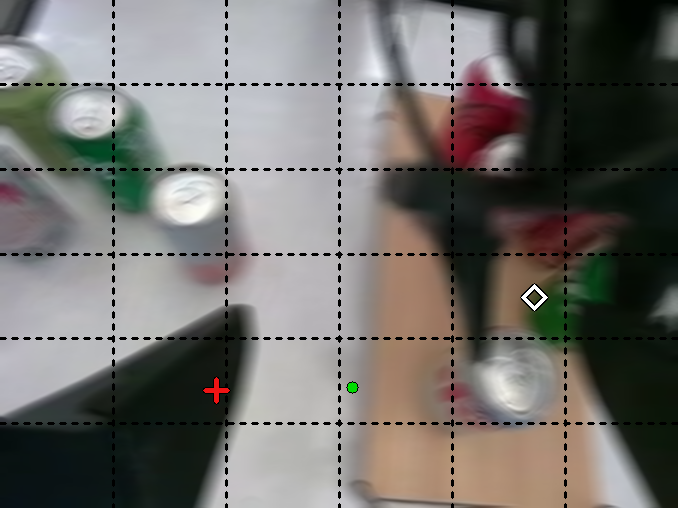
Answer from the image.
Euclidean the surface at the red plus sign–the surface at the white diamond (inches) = 14.8
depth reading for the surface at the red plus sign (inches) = 3.6
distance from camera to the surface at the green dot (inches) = 17.1
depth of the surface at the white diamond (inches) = 16.0
